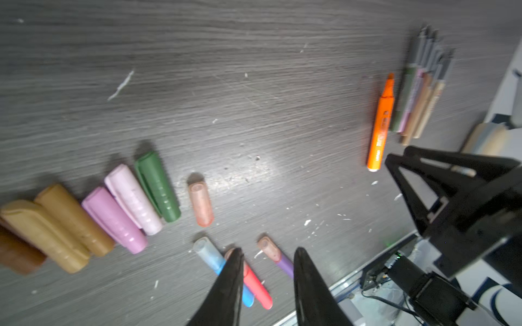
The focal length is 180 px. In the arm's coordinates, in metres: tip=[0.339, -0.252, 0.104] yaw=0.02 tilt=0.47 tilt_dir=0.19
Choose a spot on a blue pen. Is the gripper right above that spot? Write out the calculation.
Blue pen: at (204, 247)
Going straight down, the gripper lands at: (220, 178)
Gap right in the picture: about -0.024 m
Gap up in the picture: about -0.062 m
Picture right, in the arm's axes = (cos(yaw), sin(yaw)) = (cos(0.02), sin(0.02)) = (1.000, 0.020)
Picture up, in the arm's axes = (-sin(yaw), cos(yaw)) = (-0.020, 1.000)
Move = gap right * picture right + gap up * picture up = -0.024 * (1.000, 0.020) + (-0.062) * (-0.020, 1.000) = (-0.023, -0.062) m
Target = tip + move = (0.339, -0.252) + (-0.023, -0.062) = (0.316, -0.314) m
Distance to move = sqrt((-0.023)^2 + (-0.062)^2) = 0.066 m
Lined up (within 0.02 m)? 0.066 >= 0.02, so no
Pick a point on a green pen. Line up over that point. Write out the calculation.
Green pen: at (153, 179)
Going straight down, the gripper lands at: (220, 178)
Gap right in the picture: about -0.051 m
Gap up in the picture: about 0.018 m
Picture right, in the arm's axes = (cos(yaw), sin(yaw)) = (cos(0.02), sin(0.02)) = (1.000, 0.020)
Picture up, in the arm's axes = (-sin(yaw), cos(yaw)) = (-0.020, 1.000)
Move = gap right * picture right + gap up * picture up = -0.051 * (1.000, 0.020) + 0.018 * (-0.020, 1.000) = (-0.051, 0.017) m
Target = tip + move = (0.339, -0.252) + (-0.051, 0.017) = (0.288, -0.235) m
Distance to move = sqrt((-0.051)^2 + 0.017^2) = 0.054 m
Lined up before moving (within 0.02 m)? 0.054 >= 0.02, so no
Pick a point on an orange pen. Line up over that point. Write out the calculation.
Orange pen: at (387, 100)
Going straight down, the gripper lands at: (220, 178)
Gap right in the picture: about 0.206 m
Gap up in the picture: about 0.057 m
Picture right, in the arm's axes = (cos(yaw), sin(yaw)) = (cos(0.02), sin(0.02)) = (1.000, 0.020)
Picture up, in the arm's axes = (-sin(yaw), cos(yaw)) = (-0.020, 1.000)
Move = gap right * picture right + gap up * picture up = 0.206 * (1.000, 0.020) + 0.057 * (-0.020, 1.000) = (0.205, 0.061) m
Target = tip + move = (0.339, -0.252) + (0.205, 0.061) = (0.544, -0.191) m
Distance to move = sqrt(0.205^2 + 0.061^2) = 0.214 m
Lined up before moving (within 0.02 m)? 0.214 >= 0.02, so no
